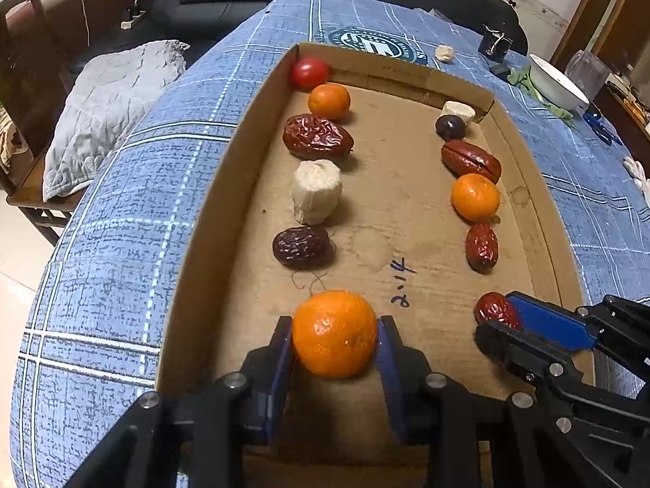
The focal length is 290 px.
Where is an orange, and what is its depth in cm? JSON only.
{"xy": [334, 325], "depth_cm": 10.0}
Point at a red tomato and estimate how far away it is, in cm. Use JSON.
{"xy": [310, 73], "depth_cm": 21.1}
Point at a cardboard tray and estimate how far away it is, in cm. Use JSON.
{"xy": [337, 446], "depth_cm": 10.3}
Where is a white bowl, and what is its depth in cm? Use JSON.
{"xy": [551, 81], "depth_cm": 34.4}
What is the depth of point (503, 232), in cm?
18.3
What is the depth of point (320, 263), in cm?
14.5
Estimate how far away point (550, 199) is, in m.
0.16
